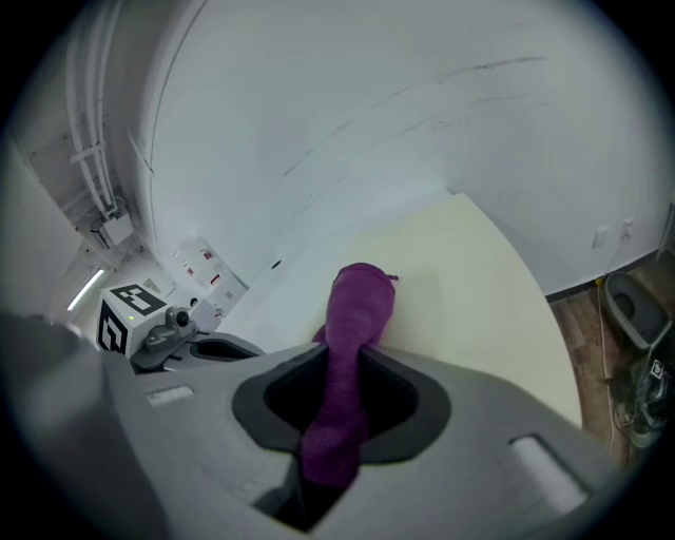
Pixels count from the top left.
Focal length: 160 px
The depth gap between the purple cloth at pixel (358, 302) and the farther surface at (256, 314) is 37 centimetres.
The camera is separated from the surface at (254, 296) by 62 centimetres.
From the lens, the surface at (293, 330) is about 33 centimetres away.
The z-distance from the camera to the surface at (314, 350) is 9 centimetres.
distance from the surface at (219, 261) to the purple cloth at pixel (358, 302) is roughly 162 centimetres
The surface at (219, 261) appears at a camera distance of 128 centimetres.
